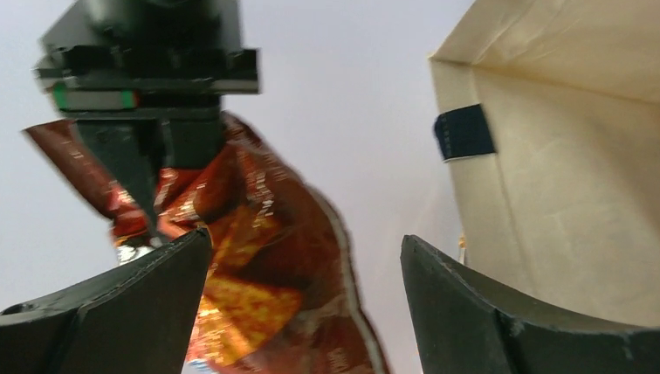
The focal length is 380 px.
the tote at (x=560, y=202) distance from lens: 0.211 m
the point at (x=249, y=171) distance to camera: 0.161 m
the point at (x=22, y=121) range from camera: 0.498 m
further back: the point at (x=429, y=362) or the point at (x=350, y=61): The point at (x=350, y=61)
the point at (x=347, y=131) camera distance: 0.647 m
